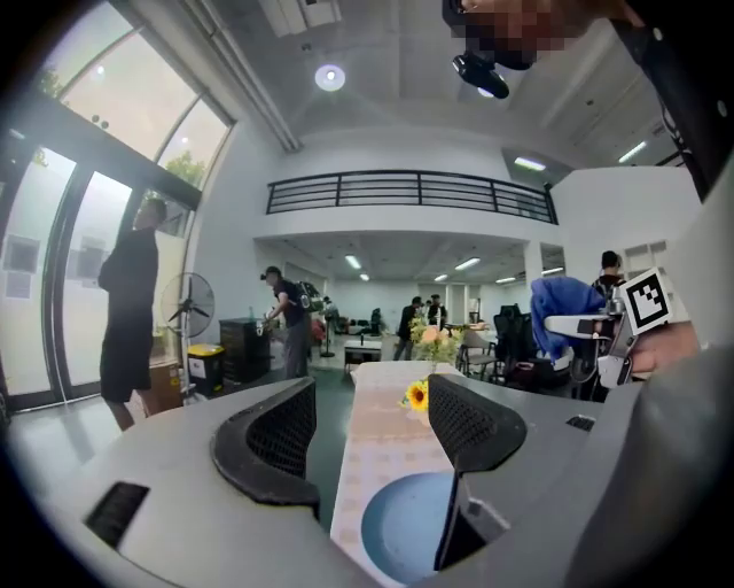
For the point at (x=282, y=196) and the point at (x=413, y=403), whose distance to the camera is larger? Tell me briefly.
It's the point at (x=282, y=196).
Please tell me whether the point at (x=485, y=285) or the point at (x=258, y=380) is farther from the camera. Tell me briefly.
That's the point at (x=485, y=285).
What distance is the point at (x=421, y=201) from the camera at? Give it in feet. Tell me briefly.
9.3 feet or so.
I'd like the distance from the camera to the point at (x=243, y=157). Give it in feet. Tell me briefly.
7.4 feet.
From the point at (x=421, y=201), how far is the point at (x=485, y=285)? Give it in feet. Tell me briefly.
I'd say 14.4 feet.
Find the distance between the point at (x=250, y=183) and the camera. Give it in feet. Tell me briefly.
The camera is 8.4 feet from the point at (x=250, y=183).
